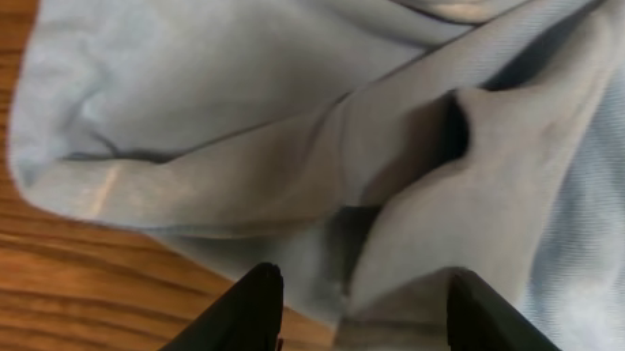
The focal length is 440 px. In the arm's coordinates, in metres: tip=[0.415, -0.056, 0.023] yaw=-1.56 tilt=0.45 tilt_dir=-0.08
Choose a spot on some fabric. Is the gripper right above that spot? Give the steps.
Fabric: at (347, 94)
Where the gripper would land: (364, 281)
Error right in the image ~ -0.004 m
Error up in the image ~ 0.044 m
Image right, in the arm's axes = (cos(yaw), sin(yaw)) = (cos(-1.56), sin(-1.56)) = (0.011, -1.000)
Image up, in the arm's axes = (-sin(yaw), cos(yaw)) = (1.000, 0.011)
Move = error right * image right + error up * image up = -0.004 * (0.011, -1.000) + 0.044 * (1.000, 0.011) = (0.044, 0.004) m
Target = tip + move = (0.415, -0.056) + (0.044, 0.004) = (0.459, -0.052) m
Length of the move = sqrt(0.044**2 + 0.004**2) = 0.044 m
Lined up (within 0.02 m)? 0.044 >= 0.02, so no
